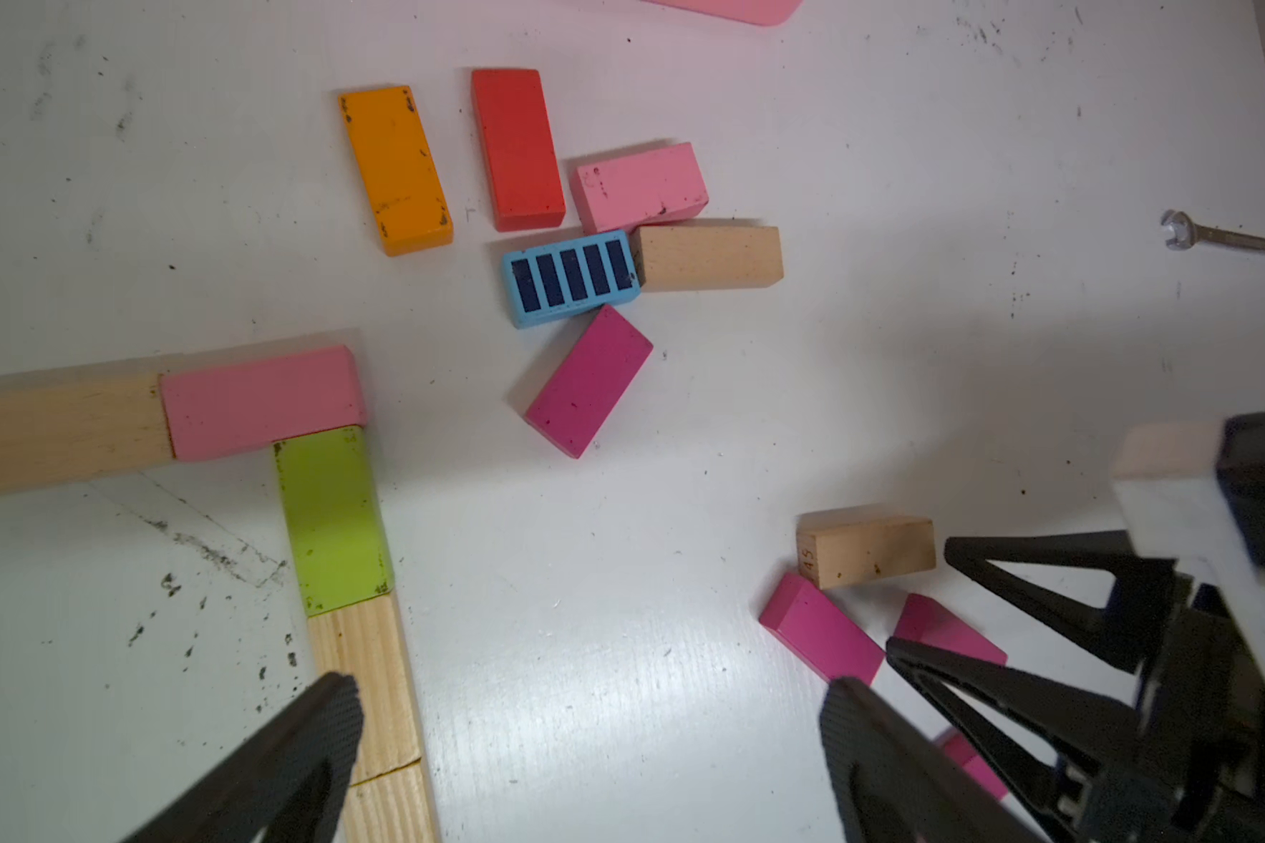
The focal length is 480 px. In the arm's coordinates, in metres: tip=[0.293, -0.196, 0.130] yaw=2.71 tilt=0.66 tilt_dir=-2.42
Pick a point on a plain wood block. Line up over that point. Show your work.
Plain wood block: at (63, 434)
Where the gripper would land: (514, 587)
Error right in the picture ≈ -0.149 m
Error up in the picture ≈ 0.056 m
Picture right, in the arm's axes = (cos(yaw), sin(yaw)) = (cos(2.71), sin(2.71)) = (-0.908, 0.418)
Picture up, in the arm's axes = (-sin(yaw), cos(yaw)) = (-0.418, -0.908)
Move = error right * picture right + error up * picture up = -0.149 * (-0.908, 0.418) + 0.056 * (-0.418, -0.908) = (0.112, -0.113) m
New position = tip + move = (0.293, -0.196) + (0.112, -0.113) = (0.405, -0.309) m
Distance to move = sqrt(0.112^2 + (-0.113)^2) = 0.159 m
Lined up before the move (within 0.02 m)? 0.159 >= 0.02, so no
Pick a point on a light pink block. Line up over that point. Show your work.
Light pink block: at (245, 406)
Where the gripper would land: (514, 587)
Error right in the picture ≈ -0.098 m
Error up in the picture ≈ 0.066 m
Picture right, in the arm's axes = (cos(yaw), sin(yaw)) = (cos(2.71), sin(2.71)) = (-0.908, 0.418)
Picture up, in the arm's axes = (-sin(yaw), cos(yaw)) = (-0.418, -0.908)
Move = error right * picture right + error up * picture up = -0.098 * (-0.908, 0.418) + 0.066 * (-0.418, -0.908) = (0.061, -0.101) m
New position = tip + move = (0.293, -0.196) + (0.061, -0.101) = (0.354, -0.297) m
Distance to move = sqrt(0.061^2 + (-0.101)^2) = 0.118 m
Lined up before the move (within 0.02 m)? 0.118 >= 0.02, so no
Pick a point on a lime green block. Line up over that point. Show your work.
Lime green block: at (331, 505)
Where the gripper would land: (514, 587)
Error right in the picture ≈ -0.068 m
Error up in the picture ≈ 0.034 m
Picture right, in the arm's axes = (cos(yaw), sin(yaw)) = (cos(2.71), sin(2.71)) = (-0.908, 0.418)
Picture up, in the arm's axes = (-sin(yaw), cos(yaw)) = (-0.418, -0.908)
Move = error right * picture right + error up * picture up = -0.068 * (-0.908, 0.418) + 0.034 * (-0.418, -0.908) = (0.048, -0.059) m
New position = tip + move = (0.293, -0.196) + (0.048, -0.059) = (0.341, -0.255) m
Distance to move = sqrt(0.048^2 + (-0.059)^2) = 0.076 m
Lined up before the move (within 0.02 m)? 0.076 >= 0.02, so no
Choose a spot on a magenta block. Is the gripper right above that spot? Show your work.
Magenta block: at (803, 618)
Where the gripper would land: (514, 587)
Error right in the picture ≈ 0.134 m
Error up in the picture ≈ -0.018 m
Picture right, in the arm's axes = (cos(yaw), sin(yaw)) = (cos(2.71), sin(2.71)) = (-0.908, 0.418)
Picture up, in the arm's axes = (-sin(yaw), cos(yaw)) = (-0.418, -0.908)
Move = error right * picture right + error up * picture up = 0.134 * (-0.908, 0.418) + (-0.018) * (-0.418, -0.908) = (-0.114, 0.072) m
New position = tip + move = (0.293, -0.196) + (-0.114, 0.072) = (0.179, -0.124) m
Distance to move = sqrt((-0.114)^2 + 0.072^2) = 0.135 m
Lined up (within 0.02 m)? 0.135 >= 0.02, so no
